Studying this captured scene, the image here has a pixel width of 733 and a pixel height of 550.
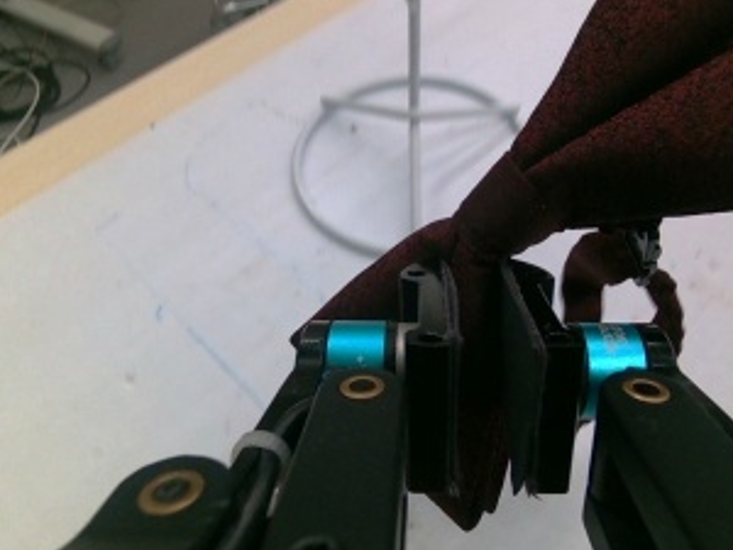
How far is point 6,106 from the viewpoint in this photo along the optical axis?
140.9 centimetres

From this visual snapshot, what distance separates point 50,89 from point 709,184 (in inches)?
66.03

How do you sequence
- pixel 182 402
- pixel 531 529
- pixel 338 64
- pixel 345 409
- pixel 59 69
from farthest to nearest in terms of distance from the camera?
pixel 59 69 > pixel 338 64 > pixel 182 402 > pixel 531 529 > pixel 345 409

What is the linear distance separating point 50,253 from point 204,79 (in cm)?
16.4

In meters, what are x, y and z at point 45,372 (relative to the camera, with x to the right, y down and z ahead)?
(-0.142, 0.043, 0.248)

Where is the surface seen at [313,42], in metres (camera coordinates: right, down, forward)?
(-0.035, -0.158, 0.364)

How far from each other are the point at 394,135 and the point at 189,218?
0.406 ft

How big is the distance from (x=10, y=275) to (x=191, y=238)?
0.290 feet

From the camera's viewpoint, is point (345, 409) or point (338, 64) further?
point (338, 64)

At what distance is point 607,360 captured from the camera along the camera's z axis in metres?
0.077

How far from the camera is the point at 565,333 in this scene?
7.8 centimetres

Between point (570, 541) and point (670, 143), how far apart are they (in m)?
0.171

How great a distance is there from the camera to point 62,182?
0.312m

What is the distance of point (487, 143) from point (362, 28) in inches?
5.38

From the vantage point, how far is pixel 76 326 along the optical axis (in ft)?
0.852

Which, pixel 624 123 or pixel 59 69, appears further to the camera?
pixel 59 69

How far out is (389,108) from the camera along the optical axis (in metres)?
0.321

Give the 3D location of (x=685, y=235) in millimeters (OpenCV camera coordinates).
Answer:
(165, -20, 258)

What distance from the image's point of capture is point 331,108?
0.327m

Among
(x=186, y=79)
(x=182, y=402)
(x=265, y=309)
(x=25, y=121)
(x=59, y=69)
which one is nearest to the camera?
(x=182, y=402)

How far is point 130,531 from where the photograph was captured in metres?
0.053

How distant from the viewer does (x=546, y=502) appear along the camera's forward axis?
7.80 inches

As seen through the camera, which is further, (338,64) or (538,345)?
(338,64)
